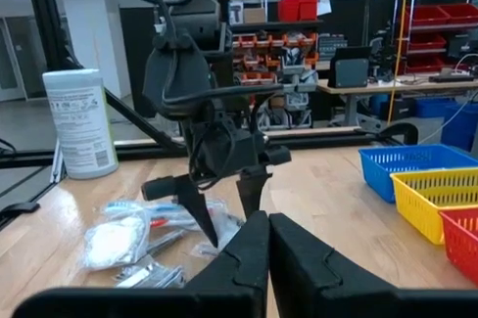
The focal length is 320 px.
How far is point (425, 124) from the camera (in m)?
3.526
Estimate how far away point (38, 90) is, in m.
4.705
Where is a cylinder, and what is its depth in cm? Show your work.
Position in the image: (74, 89)
Endpoints: (70, 70), (96, 176)
Apparent span = sqrt((96 - 70)^2 + (176 - 70)^2) = 109 px
Real span: about 20.7 cm
Depth = focal length * real span / apparent span = 320 * 20.7 / 109 = 60.8 cm
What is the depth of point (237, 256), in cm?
7.1
